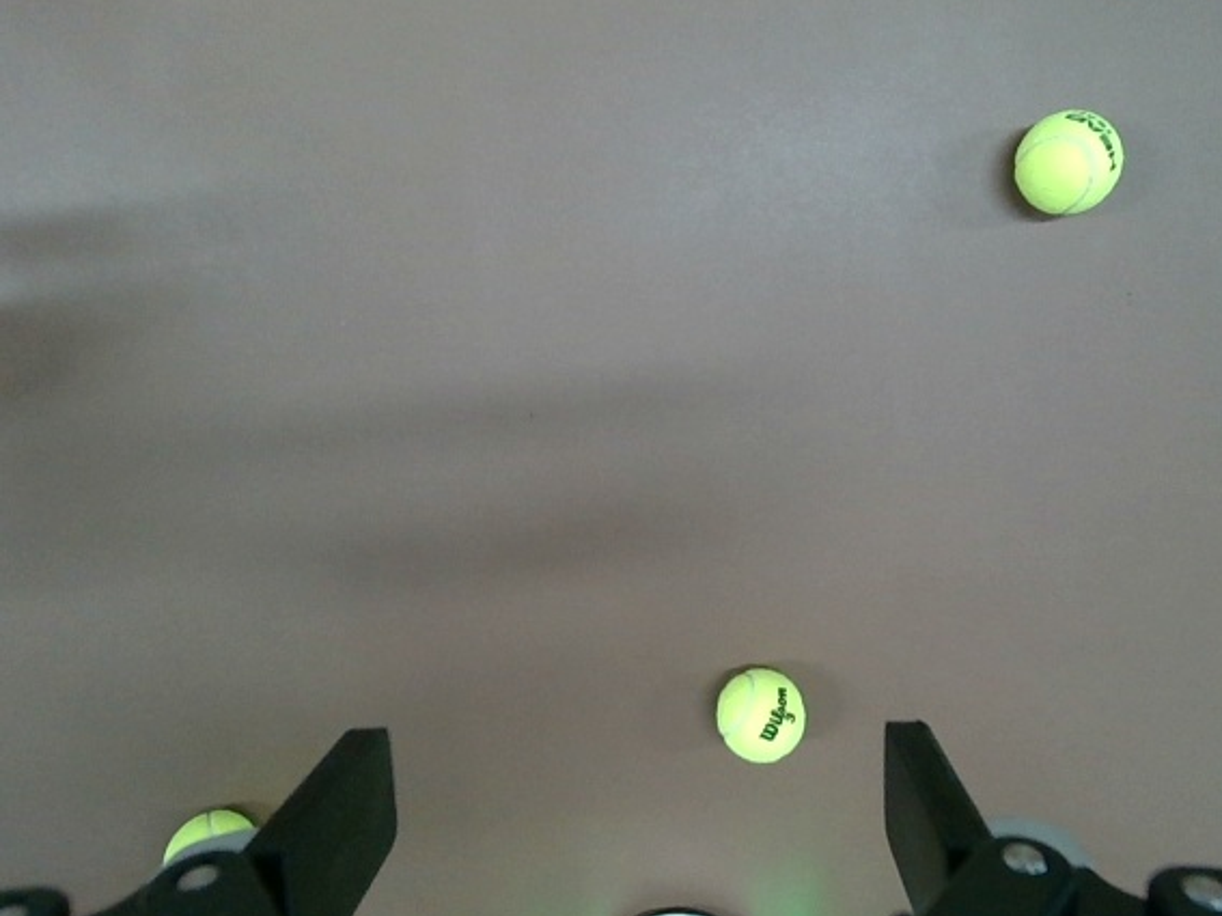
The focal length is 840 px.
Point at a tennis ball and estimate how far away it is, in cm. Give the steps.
Location: (1070, 158)
Edge pixels: (1016, 162), (1121, 162)
Apparent span = 1121 − 1016 = 105 px
True span ≈ 6.5 cm
Distance from the camera = focal length × true span ÷ apparent span = 840 × 6.5 ÷ 105 = 52.0 cm
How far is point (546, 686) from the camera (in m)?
0.68
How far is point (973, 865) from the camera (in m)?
0.11
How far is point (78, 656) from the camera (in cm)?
67.5
